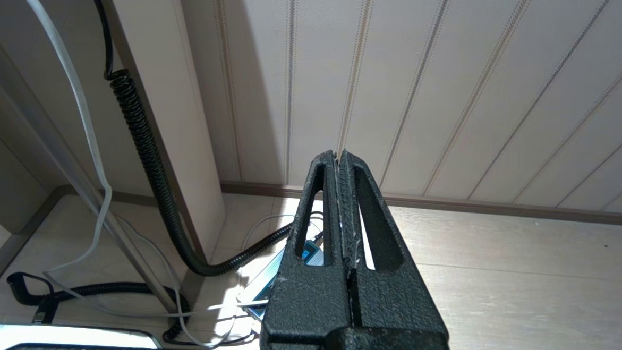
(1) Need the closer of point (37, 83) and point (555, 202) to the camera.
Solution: Of point (37, 83) and point (555, 202), the lower depth value goes to point (37, 83).
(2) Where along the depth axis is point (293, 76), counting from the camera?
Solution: Looking through the camera, point (293, 76) is about 65.8 centimeters away.
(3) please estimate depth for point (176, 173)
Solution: In this image, the depth of point (176, 173) is roughly 53.5 centimeters.
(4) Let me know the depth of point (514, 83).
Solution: Relative to the camera, point (514, 83) sits at a depth of 60.9 centimeters.
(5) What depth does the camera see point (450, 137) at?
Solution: The camera is separated from point (450, 137) by 72.7 centimeters.
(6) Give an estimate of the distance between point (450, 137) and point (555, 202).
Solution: A straight line from point (450, 137) to point (555, 202) would be 35.5 centimeters long.
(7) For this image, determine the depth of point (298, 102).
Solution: The camera is separated from point (298, 102) by 70.5 centimeters.
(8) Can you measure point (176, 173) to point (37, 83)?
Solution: Taking depth into account, point (176, 173) and point (37, 83) are 36.8 centimeters apart.
